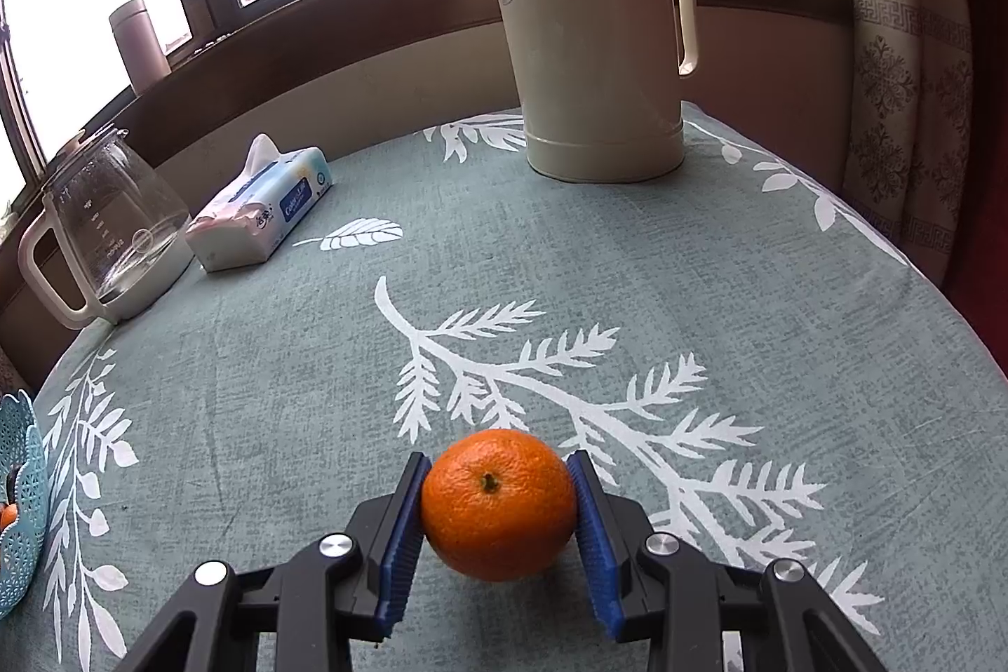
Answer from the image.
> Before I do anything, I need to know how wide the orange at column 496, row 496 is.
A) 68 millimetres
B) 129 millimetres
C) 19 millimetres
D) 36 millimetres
D
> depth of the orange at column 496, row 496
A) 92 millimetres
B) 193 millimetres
A
